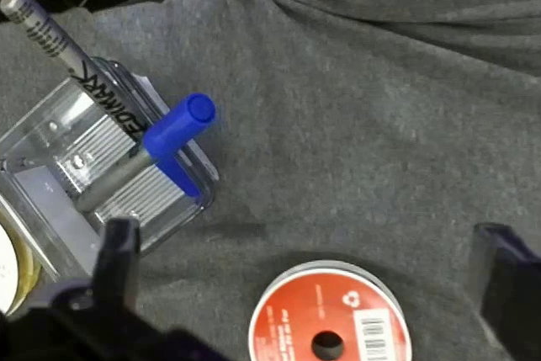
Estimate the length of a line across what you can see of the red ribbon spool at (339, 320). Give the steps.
Actual size: about 9.6 cm
Endpoints: (249, 323), (404, 318)
Size in the image = sqrt((404 - 249)^2 + (323 - 318)^2) = 155 px
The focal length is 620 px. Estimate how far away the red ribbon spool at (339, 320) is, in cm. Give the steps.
Distance from the camera = focal length * actual size / size in the image = 620 * 9.6 / 155 = 38.4 cm
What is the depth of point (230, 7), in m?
0.40
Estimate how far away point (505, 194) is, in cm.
37.5
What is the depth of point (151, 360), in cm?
9.1
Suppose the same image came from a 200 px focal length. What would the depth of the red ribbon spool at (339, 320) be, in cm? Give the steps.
Distance from the camera = focal length * actual size / size in the image = 200 * 9.6 / 155 = 12.4 cm
